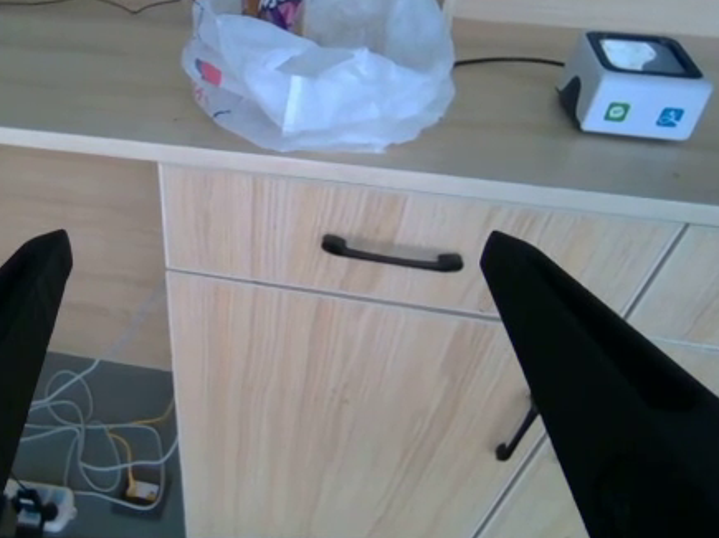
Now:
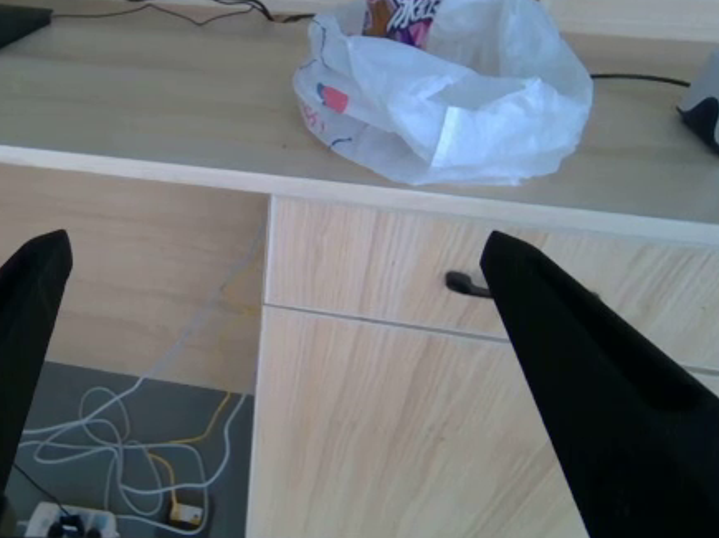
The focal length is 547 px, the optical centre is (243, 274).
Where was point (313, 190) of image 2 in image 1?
[192, 157]
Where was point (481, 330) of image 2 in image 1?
[364, 292]
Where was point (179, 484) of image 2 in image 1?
[136, 461]
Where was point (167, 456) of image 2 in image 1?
[127, 435]
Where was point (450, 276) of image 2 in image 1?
[325, 238]
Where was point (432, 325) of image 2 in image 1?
[319, 288]
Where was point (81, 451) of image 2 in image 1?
[44, 430]
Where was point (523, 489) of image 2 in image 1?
[426, 451]
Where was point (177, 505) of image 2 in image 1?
[134, 482]
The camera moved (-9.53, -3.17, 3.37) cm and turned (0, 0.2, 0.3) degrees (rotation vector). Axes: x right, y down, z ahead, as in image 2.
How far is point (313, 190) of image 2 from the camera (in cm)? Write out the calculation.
Same point in image 1: (192, 157)
Lens distortion: small
With the camera's turn undone = (192, 157) rotated by (0, -0.2, -0.3) degrees = (189, 157)
Shift in x = 189 − 313 = -124 px
Pixels from centre = 189 − 243 = -54 px
Depth = (focal length × move right − pixels from centre × move ahead) / shift = (547 × (-9.53) − (-54) × 3.37) / (-124) = (-5212.91 − (-181.98)) / (-124) = -5030.93 / (-124) = 40.6 cm
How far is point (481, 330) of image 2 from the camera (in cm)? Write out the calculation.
Same point in image 1: (364, 292)
Lens distortion: small
With the camera's turn undone = (364, 292) rotated by (0, -0.2, -0.3) degrees = (362, 291)
Shift in x = 362 − 481 = -119 px
Pixels from centre = 362 − 243 = 119 px
Depth = (focal length × move right − pixels from centre × move ahead) / shift = (547 × (-9.53) − 119 × 3.37) / (-119) = (-5212.91 − 401.03) / (-119) = -5613.94 / (-119) = 47.2 cm
